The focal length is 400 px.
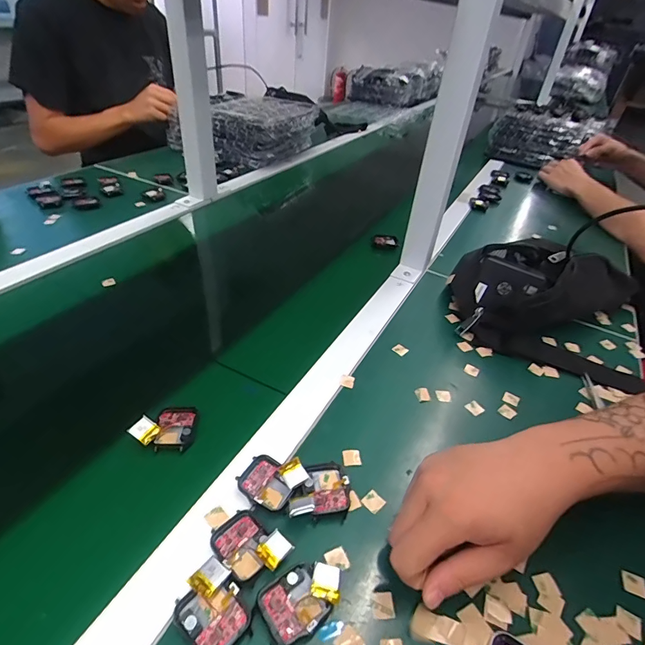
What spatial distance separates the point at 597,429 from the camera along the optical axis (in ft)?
0.99

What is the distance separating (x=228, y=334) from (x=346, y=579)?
2.578 feet

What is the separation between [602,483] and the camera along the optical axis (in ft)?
0.91

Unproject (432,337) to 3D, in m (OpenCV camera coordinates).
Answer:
(0.140, 0.019, 0.510)

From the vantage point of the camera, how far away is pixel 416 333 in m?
0.51

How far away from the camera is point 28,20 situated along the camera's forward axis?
939mm

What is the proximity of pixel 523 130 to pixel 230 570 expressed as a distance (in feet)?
5.04

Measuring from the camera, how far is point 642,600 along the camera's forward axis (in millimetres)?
295

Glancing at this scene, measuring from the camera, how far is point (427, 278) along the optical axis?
0.64 metres

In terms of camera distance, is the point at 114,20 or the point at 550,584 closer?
the point at 550,584

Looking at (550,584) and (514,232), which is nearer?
(550,584)

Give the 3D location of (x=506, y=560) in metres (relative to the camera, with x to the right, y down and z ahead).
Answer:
(0.118, 0.152, 0.255)

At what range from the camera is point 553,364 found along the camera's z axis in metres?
0.49

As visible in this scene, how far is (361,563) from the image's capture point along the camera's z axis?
0.972 ft

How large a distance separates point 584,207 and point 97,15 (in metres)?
1.32

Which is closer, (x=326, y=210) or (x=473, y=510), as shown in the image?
(x=473, y=510)

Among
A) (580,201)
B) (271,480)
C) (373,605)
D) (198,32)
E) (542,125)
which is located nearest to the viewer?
(373,605)

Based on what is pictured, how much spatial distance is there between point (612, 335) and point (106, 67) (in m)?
1.29

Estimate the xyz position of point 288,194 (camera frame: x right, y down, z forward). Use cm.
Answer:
(-10.0, -37.3, 115.9)

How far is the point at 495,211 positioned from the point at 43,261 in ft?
2.89

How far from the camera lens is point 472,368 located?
0.47 metres

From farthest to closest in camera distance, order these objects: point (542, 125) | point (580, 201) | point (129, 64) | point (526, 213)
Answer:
point (542, 125) > point (129, 64) > point (580, 201) > point (526, 213)

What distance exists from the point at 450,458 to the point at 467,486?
0.102ft
